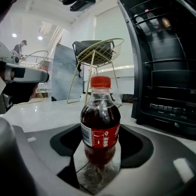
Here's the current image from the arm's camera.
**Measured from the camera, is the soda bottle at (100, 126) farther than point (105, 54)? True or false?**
false

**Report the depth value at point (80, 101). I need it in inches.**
Approximately 27.4 in.

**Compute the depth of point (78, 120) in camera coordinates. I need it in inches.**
Looks like 10.4 in.

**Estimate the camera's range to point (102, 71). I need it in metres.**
Its depth is about 0.890 m.

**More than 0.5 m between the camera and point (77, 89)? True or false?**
true

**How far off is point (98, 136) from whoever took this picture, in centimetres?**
Estimated at 7.3 cm.

